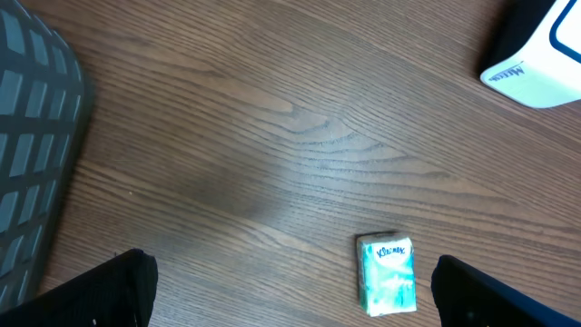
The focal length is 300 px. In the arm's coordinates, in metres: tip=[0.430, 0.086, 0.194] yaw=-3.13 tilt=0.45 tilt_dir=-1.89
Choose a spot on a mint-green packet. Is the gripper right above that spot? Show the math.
Mint-green packet: at (384, 249)
Spot straight below the gripper: (259, 191)
Error right in the image ≈ 0.119 m
Error up in the image ≈ -0.053 m
Image right, in the arm's axes = (cos(yaw), sin(yaw)) = (cos(-3.13), sin(-3.13)) = (-1.000, -0.012)
Image up, in the arm's axes = (-sin(yaw), cos(yaw)) = (0.012, -1.000)
Move = error right · image right + error up · image up = 0.119 · (-1.000, -0.012) + (-0.053) · (0.012, -1.000) = (-0.120, 0.052) m
Target = tip + move = (0.430, 0.086) + (-0.120, 0.052) = (0.310, 0.138) m
Length of the move = √((-0.120)² + 0.052²) = 0.131 m
Lined up (within 0.02 m)? 0.131 ≥ 0.02, so no
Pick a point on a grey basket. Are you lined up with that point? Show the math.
Grey basket: at (45, 90)
Spot straight below the gripper: (259, 191)
Error right in the image ≈ -0.138 m
Error up in the image ≈ 0.076 m
Image right, in the arm's axes = (cos(yaw), sin(yaw)) = (cos(-3.13), sin(-3.13)) = (-1.000, -0.012)
Image up, in the arm's axes = (-sin(yaw), cos(yaw)) = (0.012, -1.000)
Move = error right · image right + error up · image up = -0.138 · (-1.000, -0.012) + 0.076 · (0.012, -1.000) = (0.139, -0.074) m
Target = tip + move = (0.430, 0.086) + (0.139, -0.074) = (0.569, 0.012) m
Length of the move = √(0.139² + (-0.074)²) = 0.157 m
Lined up (within 0.02 m)? 0.157 ≥ 0.02, so no
